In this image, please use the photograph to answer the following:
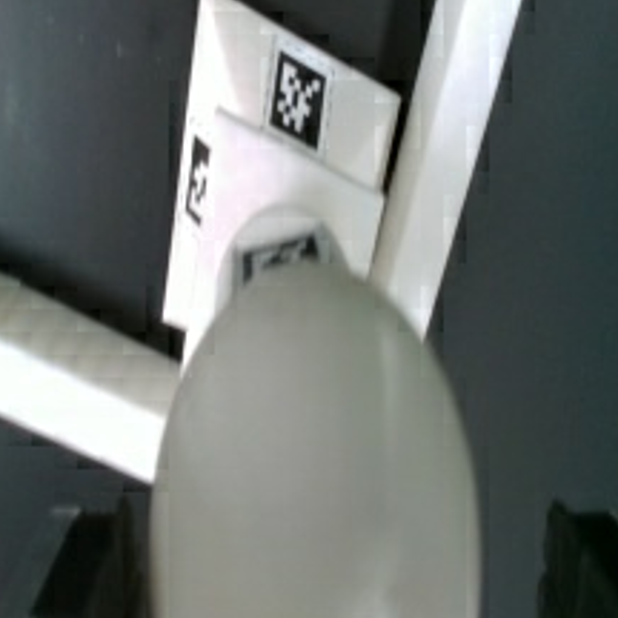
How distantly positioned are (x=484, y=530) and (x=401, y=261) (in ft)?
0.419

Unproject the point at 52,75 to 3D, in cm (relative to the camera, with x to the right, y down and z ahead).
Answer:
(-10.6, -5.5, 18.9)

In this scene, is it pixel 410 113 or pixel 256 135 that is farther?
pixel 410 113

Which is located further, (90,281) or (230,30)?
(90,281)

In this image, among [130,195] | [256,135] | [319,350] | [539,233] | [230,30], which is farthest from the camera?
[539,233]

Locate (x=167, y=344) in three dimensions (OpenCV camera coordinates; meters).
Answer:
(-0.068, 0.010, 0.219)

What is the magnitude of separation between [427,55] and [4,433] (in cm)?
22.3

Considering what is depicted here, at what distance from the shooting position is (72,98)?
19.1 cm

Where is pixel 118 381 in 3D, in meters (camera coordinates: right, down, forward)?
(-0.082, 0.018, 0.196)

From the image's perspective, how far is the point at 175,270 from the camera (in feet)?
0.667

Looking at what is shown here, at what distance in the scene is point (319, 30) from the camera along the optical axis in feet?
0.633

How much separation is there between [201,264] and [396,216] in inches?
3.35

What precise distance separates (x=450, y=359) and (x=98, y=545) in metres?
0.192

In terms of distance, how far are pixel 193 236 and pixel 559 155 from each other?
17.2 centimetres

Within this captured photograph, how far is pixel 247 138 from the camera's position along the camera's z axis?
0.467ft

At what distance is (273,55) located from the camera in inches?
7.20

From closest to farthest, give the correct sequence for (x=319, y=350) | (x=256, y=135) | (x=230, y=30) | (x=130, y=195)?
(x=319, y=350) < (x=256, y=135) < (x=230, y=30) < (x=130, y=195)

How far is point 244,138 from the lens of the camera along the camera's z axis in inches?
5.60

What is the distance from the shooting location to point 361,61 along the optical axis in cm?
19.7

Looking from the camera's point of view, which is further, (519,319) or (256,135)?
(519,319)

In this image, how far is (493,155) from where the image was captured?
21.2cm

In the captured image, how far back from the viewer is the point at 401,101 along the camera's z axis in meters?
0.202
